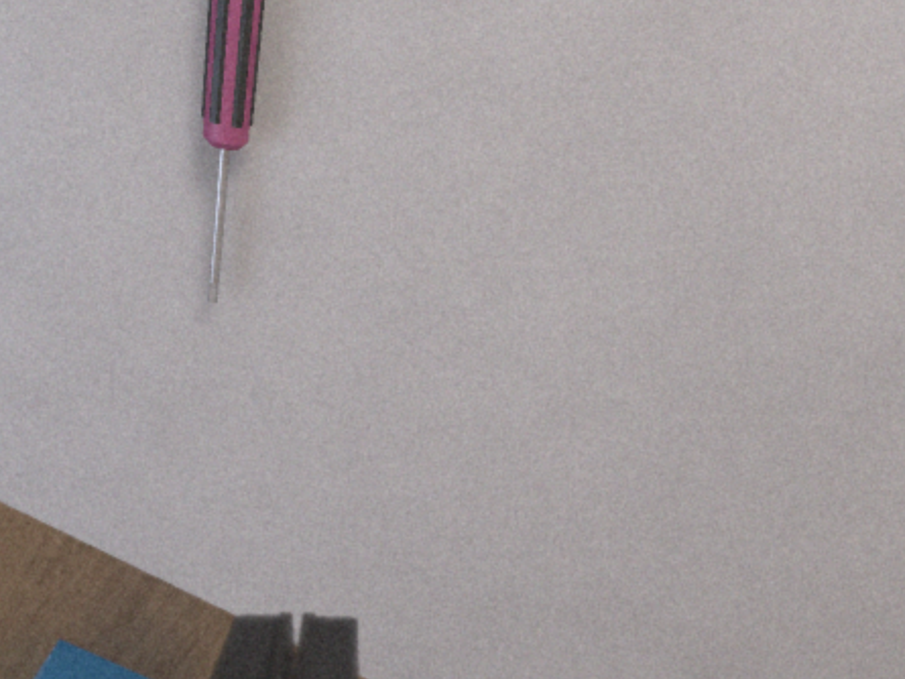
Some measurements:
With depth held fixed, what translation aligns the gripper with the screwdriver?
left by 0.056 meters, then up by 0.027 meters

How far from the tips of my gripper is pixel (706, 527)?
0.396 meters

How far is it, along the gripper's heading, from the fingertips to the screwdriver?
0.265 meters

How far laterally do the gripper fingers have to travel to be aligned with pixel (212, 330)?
left by 0.080 meters

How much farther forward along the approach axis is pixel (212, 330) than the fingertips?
0.287 meters

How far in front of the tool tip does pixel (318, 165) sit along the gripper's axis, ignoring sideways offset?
0.285 meters

